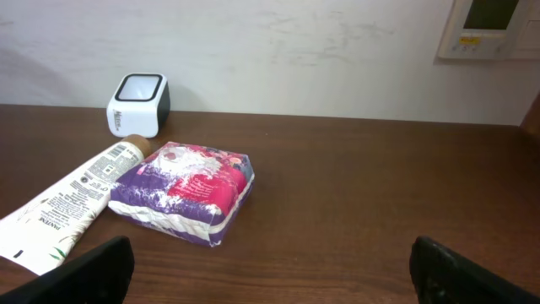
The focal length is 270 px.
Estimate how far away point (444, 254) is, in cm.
7.7
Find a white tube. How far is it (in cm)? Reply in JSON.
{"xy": [42, 229], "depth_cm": 27.1}
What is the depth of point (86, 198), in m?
0.298
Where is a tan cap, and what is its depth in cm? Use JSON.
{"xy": [133, 138], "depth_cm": 40.4}
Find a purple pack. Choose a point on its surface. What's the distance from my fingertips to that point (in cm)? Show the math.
Where the fingertips would meet: pixel (266, 251), depth ≈ 9.5 cm
Purple pack: pixel (180, 193), depth ≈ 28.1 cm
Forward = object depth - fingertip depth = 28.1 - 9.5 = 18.6 cm
Right of the fingertips ≈ -8.9 cm
Down from the fingertips ≈ 0.9 cm
Distance = √(forward² + right² + down²) = √(18.6² + (-8.9)² + 0.9²) = 20.6 cm
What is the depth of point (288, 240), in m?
0.311
